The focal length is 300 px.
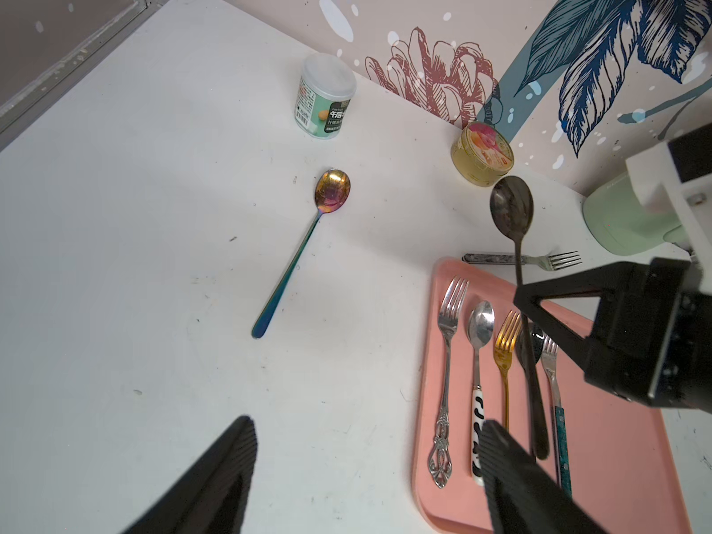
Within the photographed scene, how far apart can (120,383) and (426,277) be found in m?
0.315

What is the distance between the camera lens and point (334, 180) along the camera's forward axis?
0.365m

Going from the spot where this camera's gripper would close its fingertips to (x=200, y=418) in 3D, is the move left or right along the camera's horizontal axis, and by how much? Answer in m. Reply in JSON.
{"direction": "left", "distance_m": 0.129}

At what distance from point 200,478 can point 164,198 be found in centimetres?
30.8

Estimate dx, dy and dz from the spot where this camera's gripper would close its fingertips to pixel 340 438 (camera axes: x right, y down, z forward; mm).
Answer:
(-18, 98, 181)

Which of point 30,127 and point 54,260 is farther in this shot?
point 30,127

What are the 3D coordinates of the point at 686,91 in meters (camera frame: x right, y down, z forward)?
(0.541, -0.269, 0.457)

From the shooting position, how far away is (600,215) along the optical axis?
1.738 feet

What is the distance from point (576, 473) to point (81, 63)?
0.763 meters

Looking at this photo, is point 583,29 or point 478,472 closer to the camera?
point 478,472

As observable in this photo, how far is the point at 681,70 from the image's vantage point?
1.435 ft

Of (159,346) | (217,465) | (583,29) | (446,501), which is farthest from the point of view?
(583,29)

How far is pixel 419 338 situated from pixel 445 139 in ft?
1.129

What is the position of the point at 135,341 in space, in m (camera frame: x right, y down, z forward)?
(-0.181, 0.057, 0.257)

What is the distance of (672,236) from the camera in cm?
43.3

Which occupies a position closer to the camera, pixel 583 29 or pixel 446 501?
pixel 446 501

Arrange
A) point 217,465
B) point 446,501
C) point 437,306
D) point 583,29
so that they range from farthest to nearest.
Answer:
1. point 583,29
2. point 437,306
3. point 446,501
4. point 217,465

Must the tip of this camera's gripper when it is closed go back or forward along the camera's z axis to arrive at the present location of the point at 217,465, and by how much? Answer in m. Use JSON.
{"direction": "back", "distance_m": 0.020}

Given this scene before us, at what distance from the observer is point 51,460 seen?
0.216 meters

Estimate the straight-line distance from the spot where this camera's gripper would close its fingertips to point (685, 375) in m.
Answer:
0.157

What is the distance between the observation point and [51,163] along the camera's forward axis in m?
0.290

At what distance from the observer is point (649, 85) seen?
0.461 meters

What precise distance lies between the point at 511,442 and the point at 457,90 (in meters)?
0.564

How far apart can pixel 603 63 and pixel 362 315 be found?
1.759ft

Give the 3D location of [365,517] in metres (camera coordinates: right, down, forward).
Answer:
(0.009, 0.201, 0.260)

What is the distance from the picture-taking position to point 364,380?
0.305m

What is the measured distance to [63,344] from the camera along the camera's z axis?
9.52 inches
